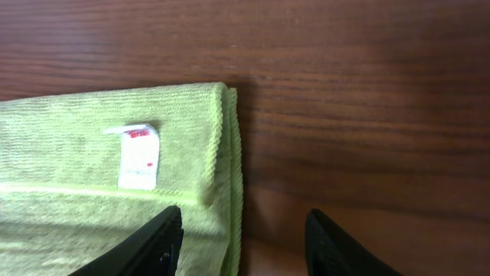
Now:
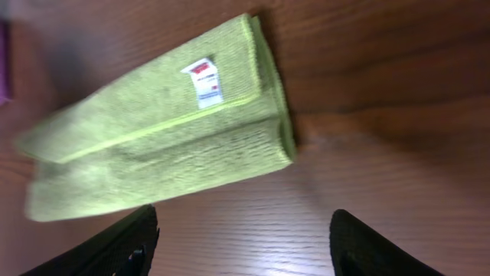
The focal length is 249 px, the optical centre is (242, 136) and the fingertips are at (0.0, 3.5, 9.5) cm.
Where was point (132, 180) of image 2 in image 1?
out of view
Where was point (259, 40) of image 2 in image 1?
[228, 122]
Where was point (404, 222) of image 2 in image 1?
out of view
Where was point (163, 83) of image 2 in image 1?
[79, 131]
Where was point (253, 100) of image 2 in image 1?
[196, 203]
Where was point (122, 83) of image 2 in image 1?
[16, 107]
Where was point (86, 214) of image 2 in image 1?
out of view
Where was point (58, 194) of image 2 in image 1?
out of view
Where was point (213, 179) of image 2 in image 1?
out of view
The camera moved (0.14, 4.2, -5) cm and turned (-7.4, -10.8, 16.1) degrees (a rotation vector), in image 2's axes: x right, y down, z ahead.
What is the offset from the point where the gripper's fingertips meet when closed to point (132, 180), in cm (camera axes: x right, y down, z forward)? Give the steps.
Same point in image 1: out of view, so can't triangulate
Depth ≈ 20.9 cm
Right of the camera = (x − centre x) × depth ÷ focal length = (132 − 242) × 20.9 ÷ 249 = -9.2 cm
Down from the camera = (y − centre y) × depth ÷ focal length = (180 − 136) × 20.9 ÷ 249 = 3.7 cm
Offset = (right, down, depth) − fingertips = (-9.2, 3.7, 20.9) − (0.0, 3.5, 9.5) = (-9.2, 0.2, 11.4) cm
Between the fingers? no
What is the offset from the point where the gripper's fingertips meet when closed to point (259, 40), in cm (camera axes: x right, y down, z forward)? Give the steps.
Same point in image 1: (228, 122)
Lens distortion: small
Corrected for the turn = (228, 122) rotated by (7.4, 10.8, -16.1) degrees = (267, 87)
Parallax in y = 87 − 40 = 47 px
Pixels from centre = 87 − 136 = -49 px
Depth = (focal length × move down − pixels from centre × move ahead) ÷ parallax = (249 × 4.2 − (-49) × (-5)) ÷ 47 = (1045.8 − 245) ÷ 47 = 800.8 ÷ 47 = 17.0 cm
Right of the camera = (x − centre x) × depth ÷ focal length = (259 − 242) × 17.0 ÷ 249 = 1.2 cm
Down from the camera = (y − centre y) × depth ÷ focal length = (40 − 136) × 17.0 ÷ 249 = -6.6 cm
Offset = (right, down, depth) − fingertips = (1.2, -6.6, 17.0) − (0.0, 3.5, 9.5) = (1.2, -10.1, 7.5) cm
Between the fingers? no
